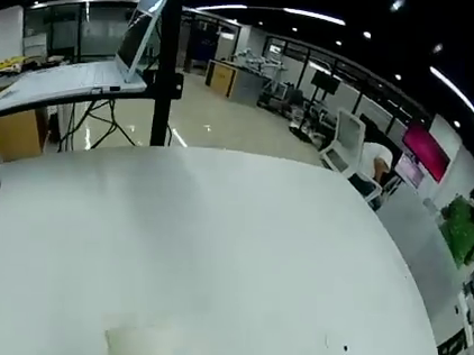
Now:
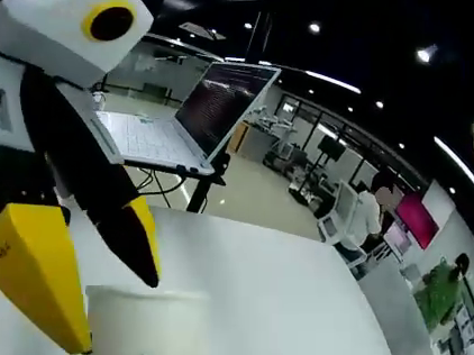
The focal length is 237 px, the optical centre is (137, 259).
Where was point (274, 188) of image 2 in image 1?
[273, 128]
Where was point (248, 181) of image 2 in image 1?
[243, 123]
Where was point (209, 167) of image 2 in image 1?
[137, 82]
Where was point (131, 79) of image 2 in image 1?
[106, 46]
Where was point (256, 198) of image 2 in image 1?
[255, 139]
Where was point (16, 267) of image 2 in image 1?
moved
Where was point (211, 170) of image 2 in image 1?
[141, 84]
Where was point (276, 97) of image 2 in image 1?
[260, 39]
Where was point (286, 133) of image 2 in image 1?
[277, 72]
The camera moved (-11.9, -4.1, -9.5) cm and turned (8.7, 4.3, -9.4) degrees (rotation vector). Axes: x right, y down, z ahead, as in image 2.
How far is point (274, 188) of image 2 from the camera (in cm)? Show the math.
Same point in image 1: (273, 128)
Lens distortion: too large to triangulate
Depth: about 340.0 cm
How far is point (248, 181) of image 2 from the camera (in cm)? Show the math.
Same point in image 1: (243, 123)
Lens distortion: too large to triangulate
Depth: about 313.9 cm
